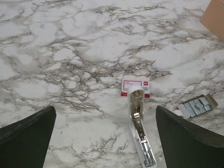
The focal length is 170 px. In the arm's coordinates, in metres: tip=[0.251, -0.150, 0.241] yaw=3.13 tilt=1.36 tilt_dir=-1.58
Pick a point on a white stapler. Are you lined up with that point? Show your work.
White stapler: at (140, 129)
Spot straight below the gripper: (106, 149)
Error right in the picture ≈ 0.066 m
Error up in the picture ≈ 0.032 m
Picture right, in the arm's axes = (cos(yaw), sin(yaw)) = (cos(3.13), sin(3.13)) = (-1.000, 0.012)
Picture up, in the arm's axes = (-sin(yaw), cos(yaw)) = (-0.012, -1.000)
Move = error right × picture right + error up × picture up = 0.066 × (-1.000, 0.012) + 0.032 × (-0.012, -1.000) = (-0.066, -0.031) m
New position = tip + move = (0.251, -0.150) + (-0.066, -0.031) = (0.185, -0.181) m
Length of the move = √((-0.066)² + (-0.031)²) = 0.073 m
Lined up (within 0.02 m)? 0.073 ≥ 0.02, so no
